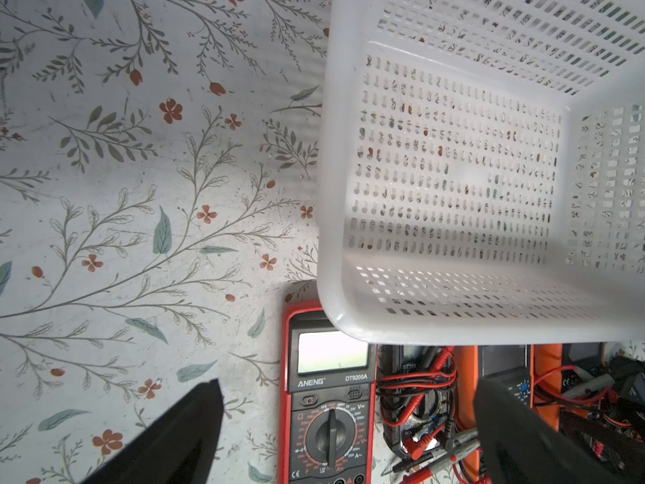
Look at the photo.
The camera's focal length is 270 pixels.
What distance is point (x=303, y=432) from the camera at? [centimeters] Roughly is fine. 23 cm
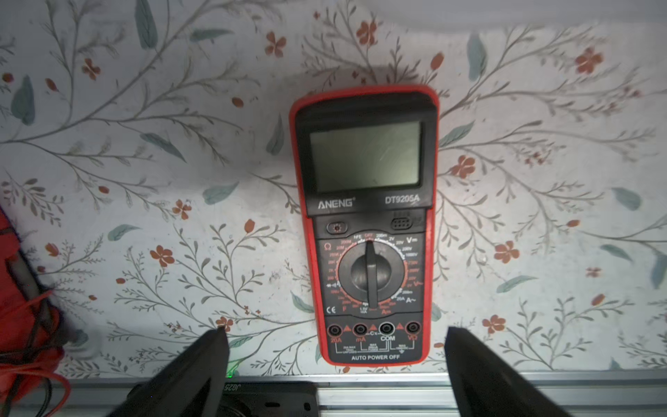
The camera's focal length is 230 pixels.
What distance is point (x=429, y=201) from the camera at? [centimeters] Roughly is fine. 15 cm
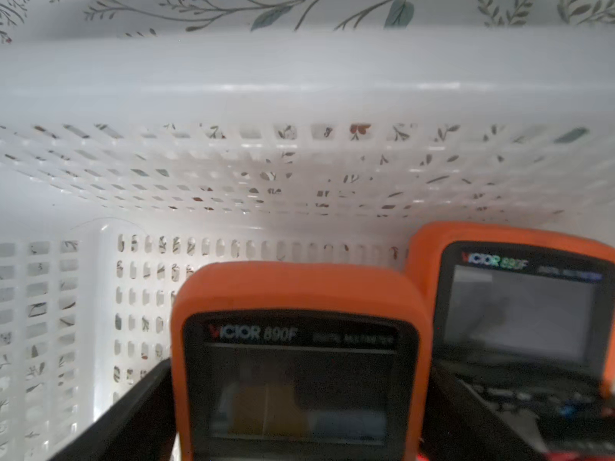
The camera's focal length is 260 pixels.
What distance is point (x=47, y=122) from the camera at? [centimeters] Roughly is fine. 7 cm
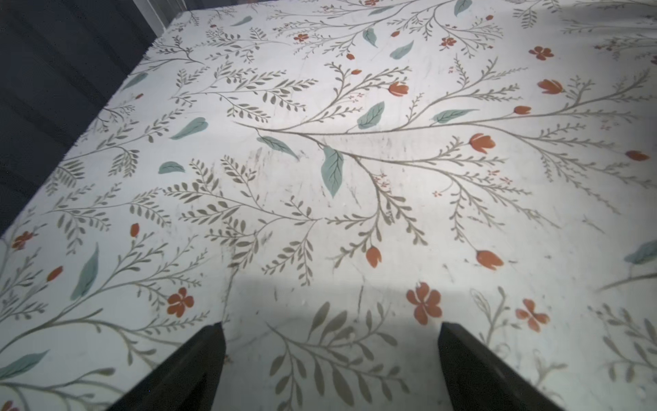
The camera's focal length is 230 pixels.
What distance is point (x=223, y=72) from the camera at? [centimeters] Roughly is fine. 23 cm
